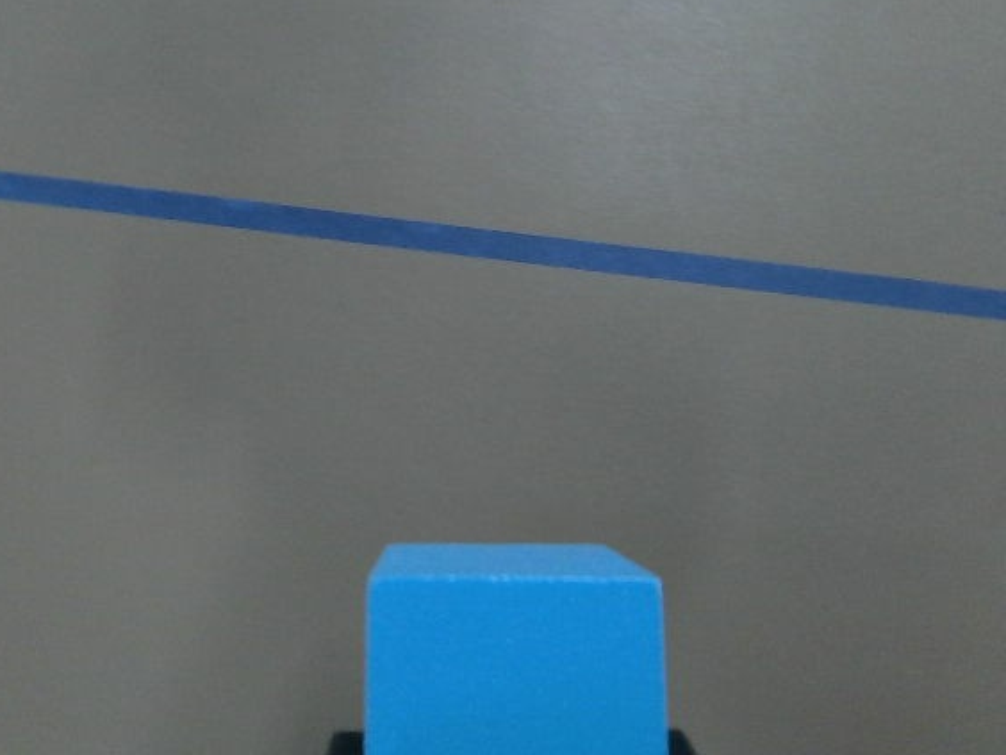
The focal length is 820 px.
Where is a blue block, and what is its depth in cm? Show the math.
Pixel: (512, 648)
Endpoints: (368, 649), (662, 649)
Size in the image = 662 - 368 = 294 px
Real size ~ 4.7 cm
Depth = focal length * real size / size in the image = 820 * 4.7 / 294 = 13.1 cm
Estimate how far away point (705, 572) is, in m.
0.257
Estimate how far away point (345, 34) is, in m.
0.288
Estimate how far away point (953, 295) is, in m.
0.267
